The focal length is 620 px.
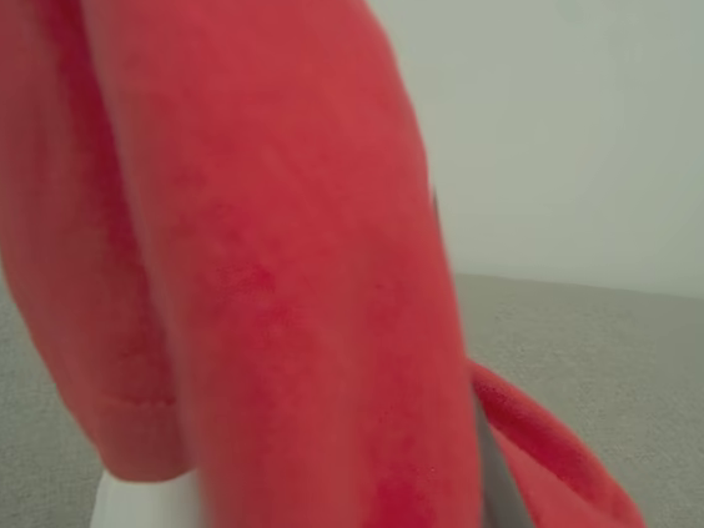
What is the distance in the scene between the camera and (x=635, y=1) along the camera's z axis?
15.99 inches

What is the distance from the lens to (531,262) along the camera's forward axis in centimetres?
51.1

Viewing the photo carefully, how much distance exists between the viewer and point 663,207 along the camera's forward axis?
49.9 cm

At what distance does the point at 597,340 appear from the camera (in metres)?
0.37

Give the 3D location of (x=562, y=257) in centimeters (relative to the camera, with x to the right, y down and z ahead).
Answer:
(18.2, -0.6, 51.3)

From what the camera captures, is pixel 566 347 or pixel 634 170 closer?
pixel 566 347

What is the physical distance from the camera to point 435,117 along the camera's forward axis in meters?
0.43

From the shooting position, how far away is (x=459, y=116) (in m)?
0.43

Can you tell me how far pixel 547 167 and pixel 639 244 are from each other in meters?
0.12

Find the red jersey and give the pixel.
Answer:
(266,262)

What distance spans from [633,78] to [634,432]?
0.27 m

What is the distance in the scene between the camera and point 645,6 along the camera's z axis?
409mm

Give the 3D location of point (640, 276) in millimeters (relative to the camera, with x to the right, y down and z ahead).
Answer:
(263, 10, 533)

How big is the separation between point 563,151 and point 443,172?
95mm

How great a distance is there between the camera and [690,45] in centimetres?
42.8

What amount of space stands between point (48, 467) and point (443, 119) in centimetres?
32.6
